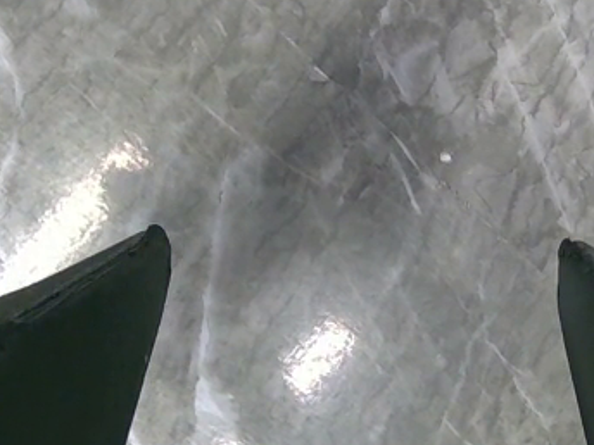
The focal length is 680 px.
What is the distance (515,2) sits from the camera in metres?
0.245

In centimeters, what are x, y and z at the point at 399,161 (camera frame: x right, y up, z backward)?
(3.8, 2.3, -24.6)

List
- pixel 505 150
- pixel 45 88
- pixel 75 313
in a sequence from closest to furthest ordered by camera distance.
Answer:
1. pixel 75 313
2. pixel 45 88
3. pixel 505 150

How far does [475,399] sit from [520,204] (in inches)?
3.04

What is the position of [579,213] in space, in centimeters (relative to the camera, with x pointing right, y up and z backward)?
(11.2, 0.3, -25.6)

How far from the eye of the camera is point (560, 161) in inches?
9.97

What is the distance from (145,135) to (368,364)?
0.374 ft

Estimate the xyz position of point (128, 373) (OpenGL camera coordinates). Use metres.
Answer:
(-0.032, -0.029, -0.137)

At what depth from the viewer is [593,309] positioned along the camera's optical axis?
0.396 feet

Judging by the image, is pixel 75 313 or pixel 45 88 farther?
pixel 45 88

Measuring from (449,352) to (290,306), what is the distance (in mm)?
64

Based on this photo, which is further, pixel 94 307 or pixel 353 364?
pixel 353 364

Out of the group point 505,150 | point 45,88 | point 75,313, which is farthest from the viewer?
point 505,150

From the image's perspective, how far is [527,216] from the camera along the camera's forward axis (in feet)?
0.833

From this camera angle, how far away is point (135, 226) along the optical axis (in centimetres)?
23.7

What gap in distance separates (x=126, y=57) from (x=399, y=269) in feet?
0.396

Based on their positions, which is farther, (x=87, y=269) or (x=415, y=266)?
(x=415, y=266)

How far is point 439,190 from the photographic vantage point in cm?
24.9

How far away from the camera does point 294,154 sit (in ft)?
0.791

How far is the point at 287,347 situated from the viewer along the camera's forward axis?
0.813 feet

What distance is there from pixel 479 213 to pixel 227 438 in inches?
4.81

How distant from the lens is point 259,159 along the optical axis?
240mm

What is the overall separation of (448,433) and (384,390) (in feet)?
0.104
